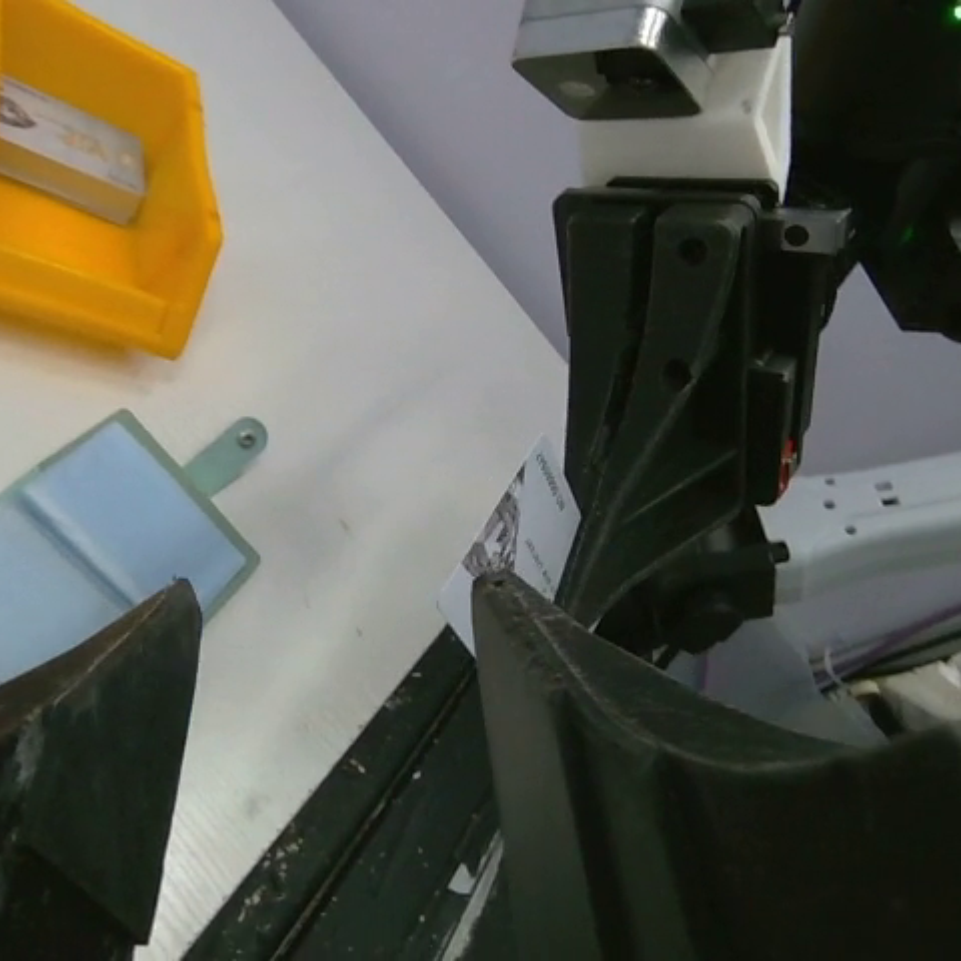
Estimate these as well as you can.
On which side, left or right, of the fingers is the card at pixel (531,529)?
right

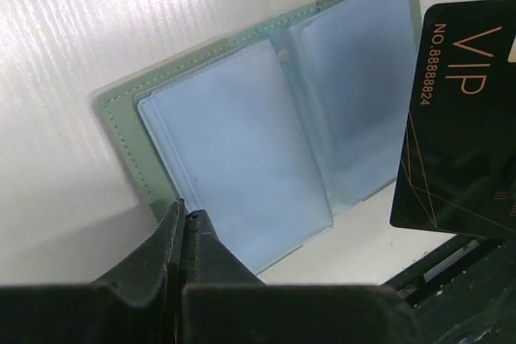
On which side, left or right, of the fingers is the black VIP card at pixel (456,175)?
right

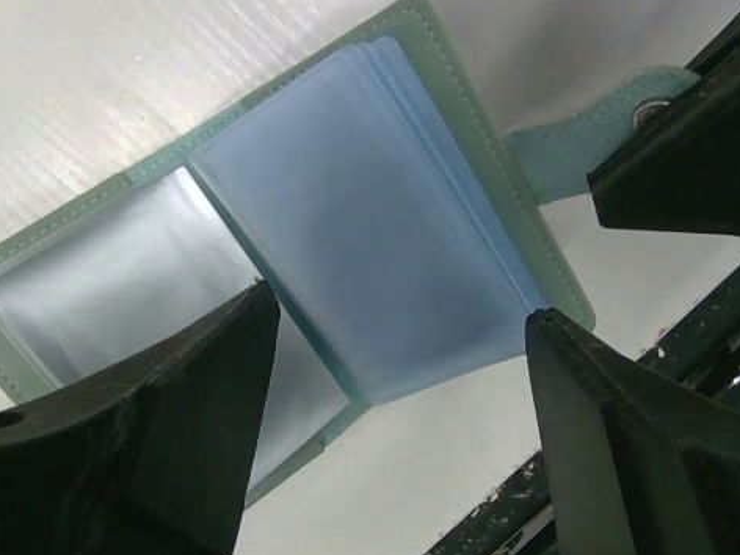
On which side, left or right, of the fingers is the card holder at pixel (359,184)?
left

